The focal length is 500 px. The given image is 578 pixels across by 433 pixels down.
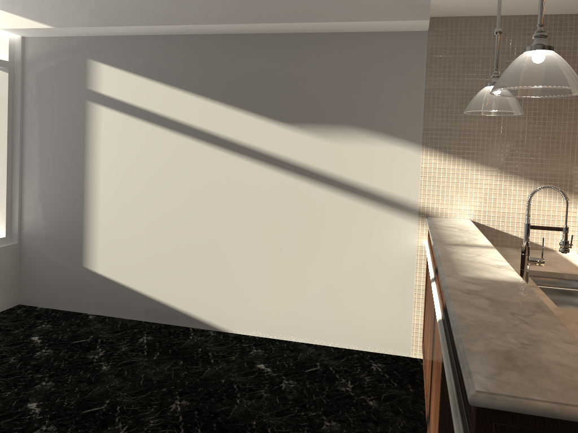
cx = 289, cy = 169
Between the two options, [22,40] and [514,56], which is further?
[22,40]

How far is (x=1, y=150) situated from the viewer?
4.55 metres

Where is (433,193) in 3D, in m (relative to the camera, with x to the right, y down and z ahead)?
(1.09, 0.18, 3.75)

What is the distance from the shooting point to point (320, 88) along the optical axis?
12.9 feet

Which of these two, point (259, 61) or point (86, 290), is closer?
point (259, 61)

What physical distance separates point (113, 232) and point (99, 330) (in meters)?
0.83

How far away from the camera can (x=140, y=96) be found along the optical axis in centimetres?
431

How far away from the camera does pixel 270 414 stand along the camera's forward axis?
293cm

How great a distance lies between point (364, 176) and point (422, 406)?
164cm

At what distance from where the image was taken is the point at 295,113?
157 inches

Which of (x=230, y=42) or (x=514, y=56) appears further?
(x=230, y=42)

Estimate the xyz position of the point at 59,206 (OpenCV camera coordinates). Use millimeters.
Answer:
(-2090, 339, 4539)

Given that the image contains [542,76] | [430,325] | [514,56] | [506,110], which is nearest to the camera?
[542,76]

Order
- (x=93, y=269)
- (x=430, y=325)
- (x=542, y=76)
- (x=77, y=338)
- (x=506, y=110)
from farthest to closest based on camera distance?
(x=93, y=269), (x=77, y=338), (x=430, y=325), (x=506, y=110), (x=542, y=76)

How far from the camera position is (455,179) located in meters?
3.71

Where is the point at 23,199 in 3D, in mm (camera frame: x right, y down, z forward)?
(-2462, 278, 4629)

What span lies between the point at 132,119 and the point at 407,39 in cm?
239

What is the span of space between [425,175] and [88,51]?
10.1 ft

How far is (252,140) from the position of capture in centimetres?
408

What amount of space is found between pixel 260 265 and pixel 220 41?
6.17 feet

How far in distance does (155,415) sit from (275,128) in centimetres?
220

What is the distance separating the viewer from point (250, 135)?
4083mm

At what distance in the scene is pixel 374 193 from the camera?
12.7 ft
